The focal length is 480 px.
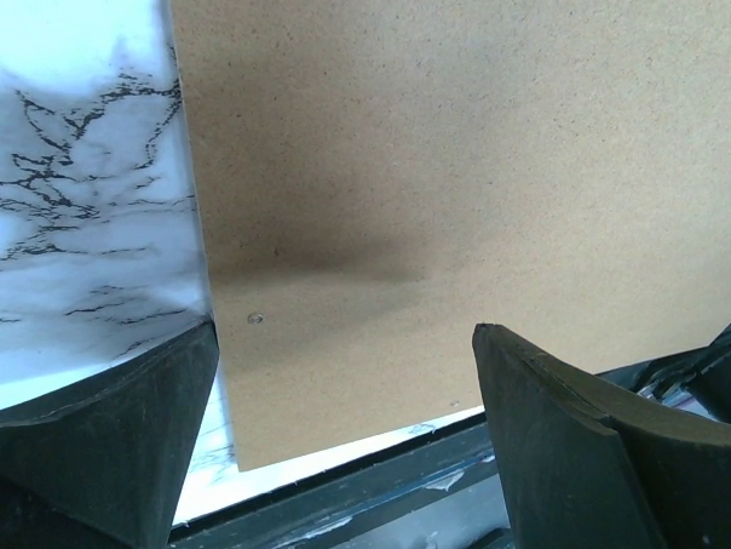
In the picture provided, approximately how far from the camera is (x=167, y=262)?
12.6cm

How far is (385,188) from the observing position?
5.18 inches

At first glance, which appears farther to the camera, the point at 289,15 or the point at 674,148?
the point at 674,148

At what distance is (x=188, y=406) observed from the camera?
0.12 meters

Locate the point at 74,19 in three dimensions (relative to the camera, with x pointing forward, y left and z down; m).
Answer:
(0.082, 0.051, -0.044)

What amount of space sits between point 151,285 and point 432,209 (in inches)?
3.28

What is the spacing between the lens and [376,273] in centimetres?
15.5

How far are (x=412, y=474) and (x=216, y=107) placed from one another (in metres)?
0.30

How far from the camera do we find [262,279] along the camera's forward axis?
0.14 m

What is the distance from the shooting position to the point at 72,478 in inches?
2.90

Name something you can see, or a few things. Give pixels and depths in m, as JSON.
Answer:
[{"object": "board", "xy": [461, 163], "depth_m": 0.136}]

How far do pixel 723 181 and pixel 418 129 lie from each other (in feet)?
0.50

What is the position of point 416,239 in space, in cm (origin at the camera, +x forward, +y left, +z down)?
(15.1, -1.6, -1.1)

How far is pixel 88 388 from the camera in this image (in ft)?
0.30

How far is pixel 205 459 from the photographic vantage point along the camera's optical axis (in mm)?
205

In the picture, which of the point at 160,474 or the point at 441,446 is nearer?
the point at 160,474

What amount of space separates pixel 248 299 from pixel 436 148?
0.230ft

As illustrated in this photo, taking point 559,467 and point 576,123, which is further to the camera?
point 576,123
